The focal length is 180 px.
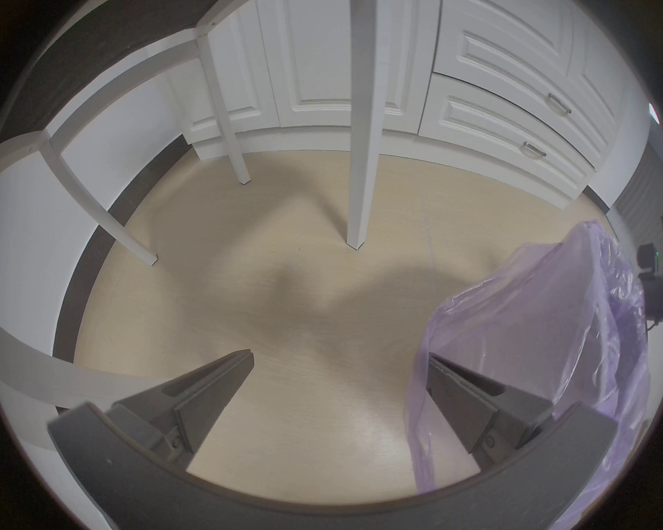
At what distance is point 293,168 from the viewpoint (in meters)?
0.469

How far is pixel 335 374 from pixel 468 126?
2.186 feet

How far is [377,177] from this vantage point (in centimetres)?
43.4

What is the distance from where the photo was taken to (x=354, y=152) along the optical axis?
0.174m

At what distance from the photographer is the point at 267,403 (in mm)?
209

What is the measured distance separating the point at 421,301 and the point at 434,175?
398mm

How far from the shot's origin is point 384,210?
0.375 m

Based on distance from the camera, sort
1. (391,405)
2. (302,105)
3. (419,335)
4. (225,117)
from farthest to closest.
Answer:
(302,105)
(225,117)
(419,335)
(391,405)

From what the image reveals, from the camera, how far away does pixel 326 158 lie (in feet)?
1.606

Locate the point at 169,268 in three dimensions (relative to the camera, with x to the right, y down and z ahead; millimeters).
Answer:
(-372, 6, 325)

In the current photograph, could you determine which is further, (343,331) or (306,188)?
(306,188)

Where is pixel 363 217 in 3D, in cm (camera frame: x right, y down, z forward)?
(4.9, -7.2, 25.9)

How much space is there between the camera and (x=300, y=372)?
0.759ft

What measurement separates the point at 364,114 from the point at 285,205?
292 millimetres

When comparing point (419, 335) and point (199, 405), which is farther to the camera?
point (419, 335)

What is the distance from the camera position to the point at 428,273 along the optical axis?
0.981 ft

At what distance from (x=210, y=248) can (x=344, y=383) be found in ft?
1.212

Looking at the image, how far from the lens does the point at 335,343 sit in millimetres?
250

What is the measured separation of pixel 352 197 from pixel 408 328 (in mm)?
211

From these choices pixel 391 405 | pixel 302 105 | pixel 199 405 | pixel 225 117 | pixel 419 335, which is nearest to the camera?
pixel 199 405

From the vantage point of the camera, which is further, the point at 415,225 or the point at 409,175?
the point at 409,175

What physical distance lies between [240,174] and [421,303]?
1.714ft

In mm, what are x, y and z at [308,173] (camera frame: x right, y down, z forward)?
(-59, -252, 452)
